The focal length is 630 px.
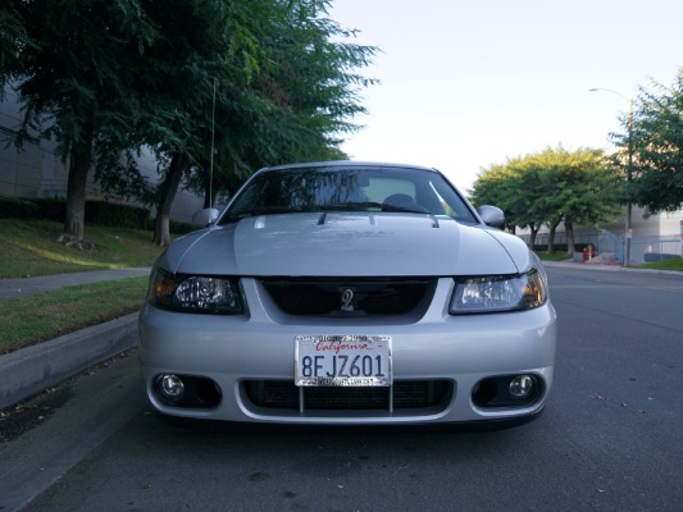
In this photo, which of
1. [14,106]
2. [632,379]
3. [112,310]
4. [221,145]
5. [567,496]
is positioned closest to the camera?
[567,496]

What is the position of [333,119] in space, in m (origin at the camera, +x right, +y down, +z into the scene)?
(-0.31, -5.56, 25.63)

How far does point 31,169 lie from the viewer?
25502 mm

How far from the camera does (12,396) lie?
3836mm

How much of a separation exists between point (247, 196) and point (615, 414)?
276 centimetres

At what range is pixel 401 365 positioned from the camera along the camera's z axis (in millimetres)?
2542

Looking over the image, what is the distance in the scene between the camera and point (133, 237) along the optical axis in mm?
23540

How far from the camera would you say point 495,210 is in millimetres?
4182

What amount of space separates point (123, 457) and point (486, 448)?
67.4 inches

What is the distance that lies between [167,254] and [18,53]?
9.21 m

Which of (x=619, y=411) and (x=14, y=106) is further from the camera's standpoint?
(x=14, y=106)

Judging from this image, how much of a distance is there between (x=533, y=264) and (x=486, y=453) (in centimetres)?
93

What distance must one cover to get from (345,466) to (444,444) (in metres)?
0.54

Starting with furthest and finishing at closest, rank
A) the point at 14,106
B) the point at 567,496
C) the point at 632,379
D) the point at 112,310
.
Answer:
the point at 14,106 > the point at 112,310 > the point at 632,379 > the point at 567,496

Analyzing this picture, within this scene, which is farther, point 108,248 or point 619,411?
point 108,248

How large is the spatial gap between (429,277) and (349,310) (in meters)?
0.38

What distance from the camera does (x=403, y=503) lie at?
2.42 m

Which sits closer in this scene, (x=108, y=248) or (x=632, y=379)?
(x=632, y=379)

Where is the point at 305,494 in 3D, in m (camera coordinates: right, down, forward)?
(-0.14, 0.95, 2.50)

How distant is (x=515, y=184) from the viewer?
52.4 m

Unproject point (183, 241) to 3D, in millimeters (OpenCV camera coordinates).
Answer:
(-827, -77, 3305)

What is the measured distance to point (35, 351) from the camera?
4300 mm

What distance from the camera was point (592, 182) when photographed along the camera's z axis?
41416 mm
